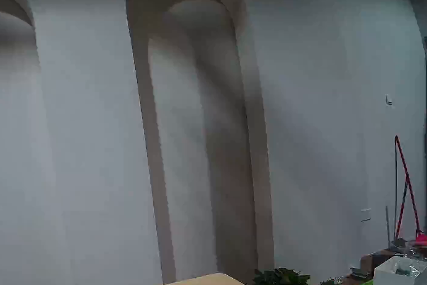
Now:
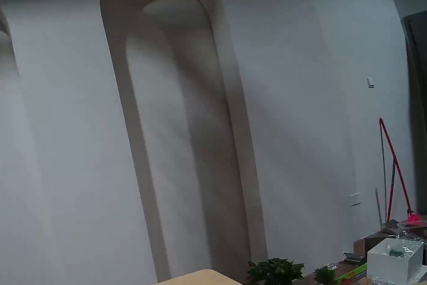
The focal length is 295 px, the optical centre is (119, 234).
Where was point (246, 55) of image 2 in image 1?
[267, 63]
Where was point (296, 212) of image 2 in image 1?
[306, 223]
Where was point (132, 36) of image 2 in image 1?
[155, 37]
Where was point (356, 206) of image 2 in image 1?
[365, 222]
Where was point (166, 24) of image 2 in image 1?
[189, 26]
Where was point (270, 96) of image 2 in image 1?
[288, 106]
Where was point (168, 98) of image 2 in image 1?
[186, 100]
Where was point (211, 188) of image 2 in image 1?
[223, 193]
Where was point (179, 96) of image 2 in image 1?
[198, 99]
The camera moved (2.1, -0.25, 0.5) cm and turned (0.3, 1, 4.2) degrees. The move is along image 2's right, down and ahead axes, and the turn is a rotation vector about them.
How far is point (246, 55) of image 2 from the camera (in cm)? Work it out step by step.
In image 1: (267, 63)
Lens distortion: too large to triangulate
Estimated depth ≈ 169.8 cm
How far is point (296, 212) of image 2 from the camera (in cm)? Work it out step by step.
In image 1: (306, 223)
Lens distortion: too large to triangulate
Estimated depth ≈ 192.1 cm
